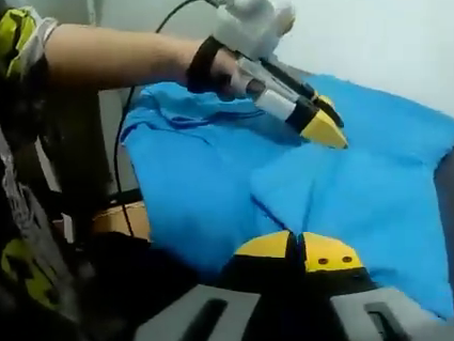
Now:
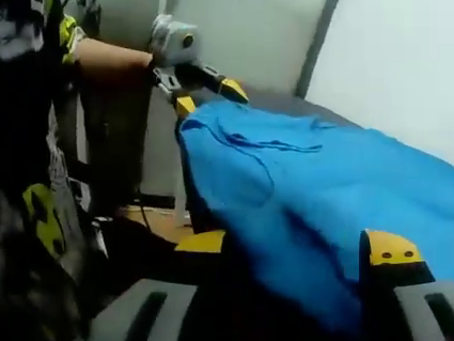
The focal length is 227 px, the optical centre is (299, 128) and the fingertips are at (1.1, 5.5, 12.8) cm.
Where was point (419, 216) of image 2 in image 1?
[387, 169]
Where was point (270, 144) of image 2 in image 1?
[214, 118]
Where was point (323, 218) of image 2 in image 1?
[281, 196]
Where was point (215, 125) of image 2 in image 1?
[156, 113]
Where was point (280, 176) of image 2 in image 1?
[229, 155]
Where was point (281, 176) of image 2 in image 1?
[230, 155]
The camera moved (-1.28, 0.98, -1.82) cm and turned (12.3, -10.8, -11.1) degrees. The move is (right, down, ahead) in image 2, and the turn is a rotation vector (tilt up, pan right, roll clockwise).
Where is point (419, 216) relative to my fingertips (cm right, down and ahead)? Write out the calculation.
Match in image 1: (387, 169)
Lens distortion: too large to triangulate
Estimated depth ≈ 19.3 cm
Right of the camera ≈ 12.1 cm
Down from the camera ≈ 8.9 cm
From the fingertips = (right, down, depth) − fingertips = (12.1, 8.9, 19.3) − (1.1, 5.5, 12.8) = (11.0, 3.4, 6.5) cm
Between the fingers? no
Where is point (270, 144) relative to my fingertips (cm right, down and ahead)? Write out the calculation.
Match in image 1: (214, 118)
Lens distortion: too large to triangulate
Estimated depth ≈ 28.4 cm
Right of the camera = (x − centre x) × depth / focal length = (270 − 299) × 28.4 / 227 = -3.6 cm
Down from the camera = (y − centre y) × depth / focal length = (144 − 128) × 28.4 / 227 = 2.0 cm
From the fingertips = (right, down, depth) − fingertips = (-3.6, 2.0, 28.4) − (1.1, 5.5, 12.8) = (-4.7, -3.5, 15.6) cm
Between the fingers? no
